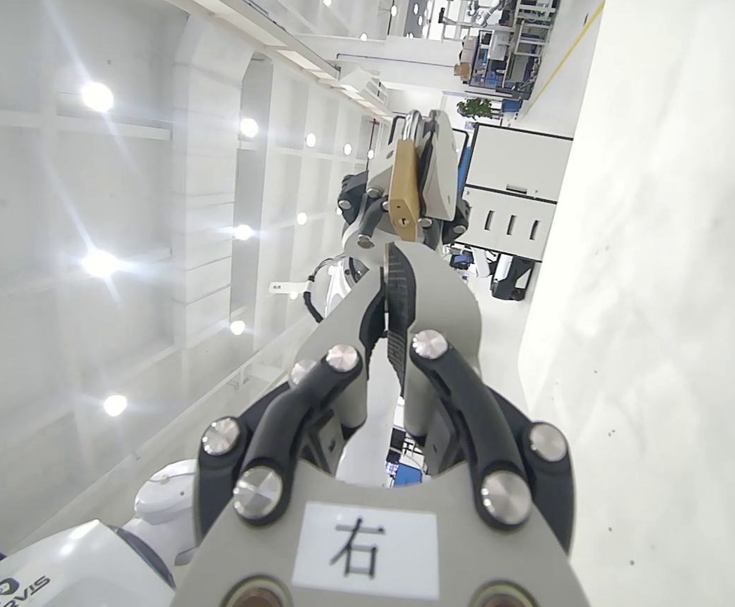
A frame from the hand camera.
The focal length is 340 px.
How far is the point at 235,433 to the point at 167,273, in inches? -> 182.1 inches.
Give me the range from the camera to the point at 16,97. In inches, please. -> 84.9 inches.
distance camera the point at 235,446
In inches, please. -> 3.2 inches.
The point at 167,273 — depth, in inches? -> 158.9 inches.
